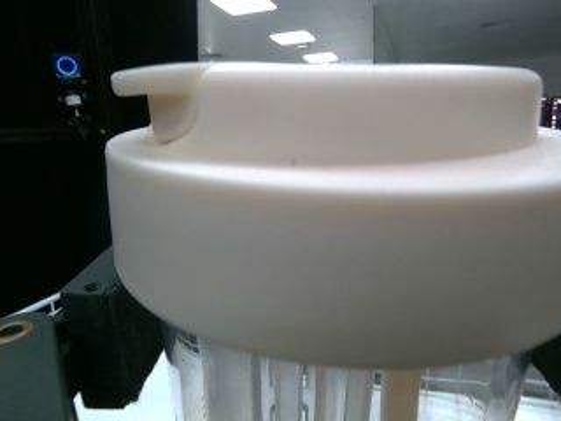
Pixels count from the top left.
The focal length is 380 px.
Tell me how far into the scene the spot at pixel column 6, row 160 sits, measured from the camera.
1088 millimetres.
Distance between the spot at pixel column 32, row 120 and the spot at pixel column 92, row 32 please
318 millimetres.
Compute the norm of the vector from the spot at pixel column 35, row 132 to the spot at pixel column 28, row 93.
118 millimetres.
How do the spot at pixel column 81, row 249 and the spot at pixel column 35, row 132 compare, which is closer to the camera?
The spot at pixel column 35, row 132.
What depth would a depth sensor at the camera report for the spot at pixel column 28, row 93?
1138 millimetres.
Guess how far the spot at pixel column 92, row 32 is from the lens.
1183 millimetres.
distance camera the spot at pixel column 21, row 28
1123 millimetres.
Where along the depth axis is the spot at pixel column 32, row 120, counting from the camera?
1149 millimetres.
